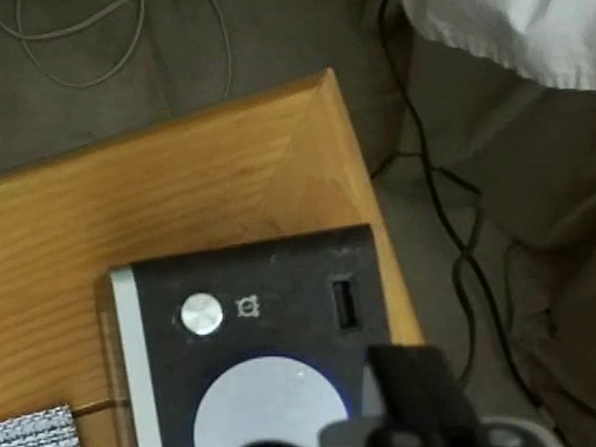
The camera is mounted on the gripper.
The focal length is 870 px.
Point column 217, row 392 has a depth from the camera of 215 millimetres.
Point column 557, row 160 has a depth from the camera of 748 millimetres.
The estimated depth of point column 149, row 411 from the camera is 217 millimetres.
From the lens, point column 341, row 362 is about 220 millimetres away.
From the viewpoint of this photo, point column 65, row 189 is 285 millimetres away.
